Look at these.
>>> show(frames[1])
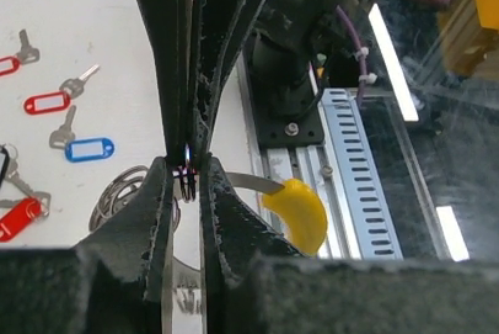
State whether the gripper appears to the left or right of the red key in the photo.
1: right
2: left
1
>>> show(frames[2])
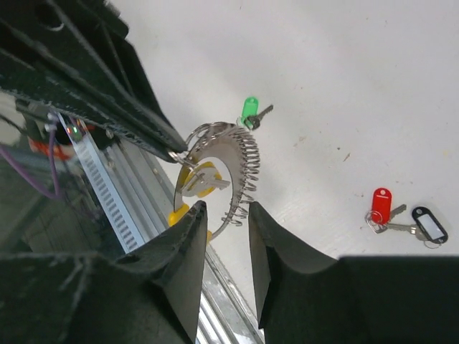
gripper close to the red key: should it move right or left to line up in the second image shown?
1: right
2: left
1
